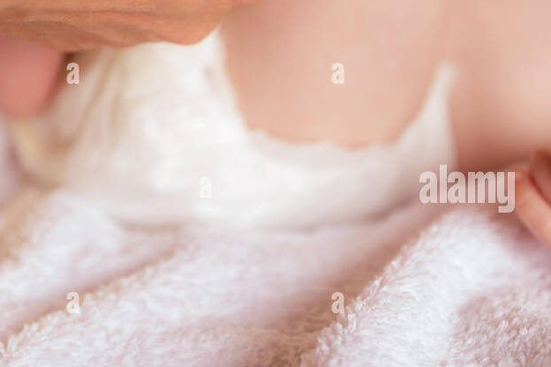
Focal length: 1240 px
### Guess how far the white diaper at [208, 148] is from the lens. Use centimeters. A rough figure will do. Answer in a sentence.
The white diaper at [208, 148] has a depth from the camera of 44 cm.

